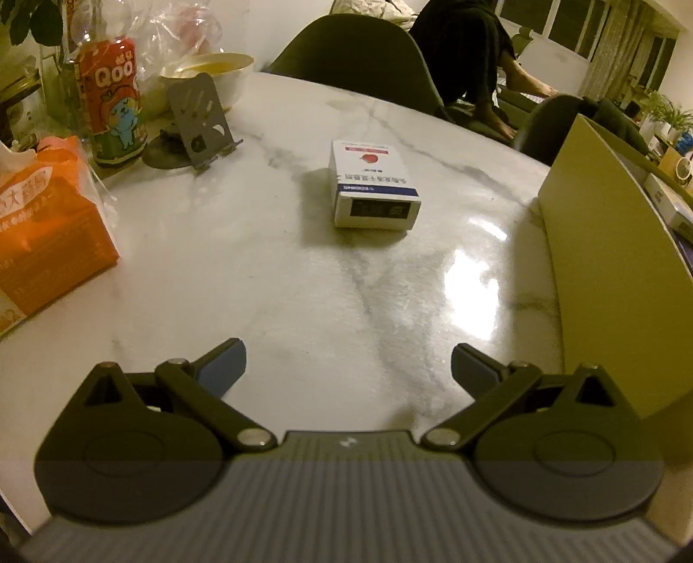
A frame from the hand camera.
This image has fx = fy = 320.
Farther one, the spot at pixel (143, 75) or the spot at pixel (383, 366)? I think the spot at pixel (143, 75).
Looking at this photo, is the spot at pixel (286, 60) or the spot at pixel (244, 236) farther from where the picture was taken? My answer is the spot at pixel (286, 60).
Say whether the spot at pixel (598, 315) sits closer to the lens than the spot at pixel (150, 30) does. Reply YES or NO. YES
